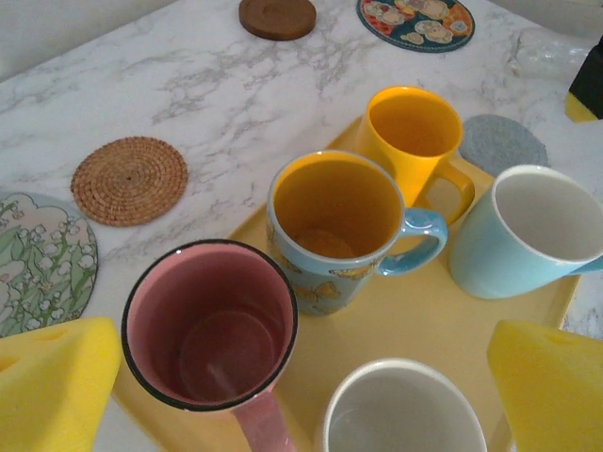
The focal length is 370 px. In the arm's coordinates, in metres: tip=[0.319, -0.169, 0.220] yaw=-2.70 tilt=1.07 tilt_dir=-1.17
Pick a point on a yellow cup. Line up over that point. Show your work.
Yellow cup: at (411, 129)
Where the gripper would land: (279, 410)
Offset right in the picture ≈ 0.109 m
Offset up in the picture ≈ 0.231 m
Picture right, in the arm's axes = (cos(yaw), sin(yaw)) = (cos(-2.70), sin(-2.70)) = (-0.904, -0.427)
Picture up, in the arm's axes = (-sin(yaw), cos(yaw)) = (0.427, -0.904)
Move = offset right · picture right + offset up · picture up = 0.109 · (-0.904, -0.427) + 0.231 · (0.427, -0.904) = (0.000, -0.255) m
New position = tip + move = (0.319, -0.169) + (0.000, -0.255) = (0.319, -0.424) m
Length of the move = √(0.000² + (-0.255)²) = 0.255 m
Already lined up (within 0.02 m)? 0.255 ≥ 0.02, so no
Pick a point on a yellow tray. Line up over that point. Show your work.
Yellow tray: at (415, 315)
Where the gripper would land: (279, 410)
Offset right in the picture ≈ 0.113 m
Offset up in the picture ≈ 0.076 m
Picture right, in the arm's axes = (cos(yaw), sin(yaw)) = (cos(-2.70), sin(-2.70)) = (-0.904, -0.427)
Picture up, in the arm's axes = (-sin(yaw), cos(yaw)) = (0.427, -0.904)
Move = offset right · picture right + offset up · picture up = 0.113 · (-0.904, -0.427) + 0.076 · (0.427, -0.904) = (-0.070, -0.117) m
New position = tip + move = (0.319, -0.169) + (-0.070, -0.117) = (0.249, -0.286) m
Length of the move = √((-0.070)² + (-0.117)²) = 0.136 m
Already lined up (within 0.02 m)? 0.136 ≥ 0.02, so no
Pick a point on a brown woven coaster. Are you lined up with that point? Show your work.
Brown woven coaster: at (130, 181)
Where the gripper would land: (279, 410)
Offset right in the picture ≈ -0.155 m
Offset up in the picture ≈ 0.196 m
Picture right, in the arm's axes = (cos(yaw), sin(yaw)) = (cos(-2.70), sin(-2.70)) = (-0.904, -0.427)
Picture up, in the arm's axes = (-sin(yaw), cos(yaw)) = (0.427, -0.904)
Move = offset right · picture right + offset up · picture up = -0.155 · (-0.904, -0.427) + 0.196 · (0.427, -0.904) = (0.224, -0.111) m
New position = tip + move = (0.319, -0.169) + (0.224, -0.111) = (0.543, -0.280) m
Length of the move = √(0.224² + (-0.111)²) = 0.250 m
Lined up (within 0.02 m)? 0.250 ≥ 0.02, so no
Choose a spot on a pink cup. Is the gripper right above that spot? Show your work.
Pink cup: at (210, 319)
Where the gripper would land: (279, 410)
Offset right in the picture ≈ -0.057 m
Offset up in the picture ≈ 0.062 m
Picture right, in the arm's axes = (cos(yaw), sin(yaw)) = (cos(-2.70), sin(-2.70)) = (-0.904, -0.427)
Picture up, in the arm's axes = (-sin(yaw), cos(yaw)) = (0.427, -0.904)
Move = offset right · picture right + offset up · picture up = -0.057 · (-0.904, -0.427) + 0.062 · (0.427, -0.904) = (0.078, -0.032) m
New position = tip + move = (0.319, -0.169) + (0.078, -0.032) = (0.397, -0.201) m
Length of the move = √(0.078² + (-0.032)²) = 0.084 m
Lined up (within 0.02 m)? 0.084 ≥ 0.02, so no
